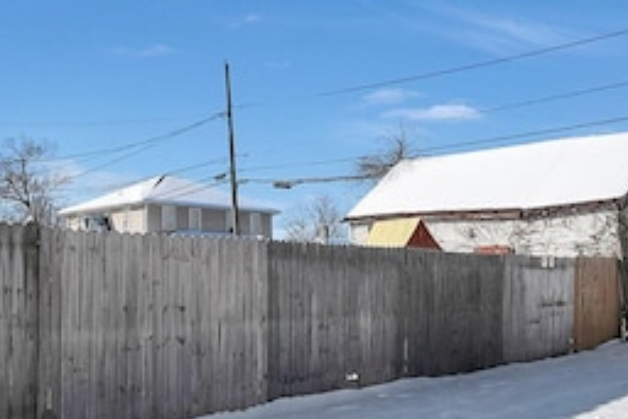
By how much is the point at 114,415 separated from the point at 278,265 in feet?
8.43

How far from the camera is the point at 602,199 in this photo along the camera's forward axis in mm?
20378

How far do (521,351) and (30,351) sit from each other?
8998mm

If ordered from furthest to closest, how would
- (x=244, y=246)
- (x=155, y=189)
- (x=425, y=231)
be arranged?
1. (x=155, y=189)
2. (x=425, y=231)
3. (x=244, y=246)

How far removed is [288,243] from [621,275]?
40.4 feet

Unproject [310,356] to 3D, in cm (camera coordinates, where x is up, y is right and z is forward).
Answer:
(-163, -3, 914)

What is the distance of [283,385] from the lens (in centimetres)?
873

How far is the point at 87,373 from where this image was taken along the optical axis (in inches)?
265

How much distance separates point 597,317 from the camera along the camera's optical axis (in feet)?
54.5

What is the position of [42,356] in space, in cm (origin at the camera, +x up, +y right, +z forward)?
(-114, -206, 644)

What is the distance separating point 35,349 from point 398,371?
528 centimetres

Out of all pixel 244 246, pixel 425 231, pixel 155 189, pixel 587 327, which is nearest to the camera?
pixel 244 246

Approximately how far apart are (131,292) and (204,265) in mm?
915

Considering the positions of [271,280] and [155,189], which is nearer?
[271,280]

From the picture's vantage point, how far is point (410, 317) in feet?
35.3

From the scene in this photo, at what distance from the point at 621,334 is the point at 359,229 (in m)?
10.3

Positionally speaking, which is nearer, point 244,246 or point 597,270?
point 244,246

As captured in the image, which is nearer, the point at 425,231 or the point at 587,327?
the point at 587,327

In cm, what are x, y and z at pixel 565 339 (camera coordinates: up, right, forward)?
(-241, 467, 1505)

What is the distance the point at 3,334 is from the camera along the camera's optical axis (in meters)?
6.25

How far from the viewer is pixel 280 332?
28.7 feet

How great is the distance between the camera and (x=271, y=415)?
8.06 meters

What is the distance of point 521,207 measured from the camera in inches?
872
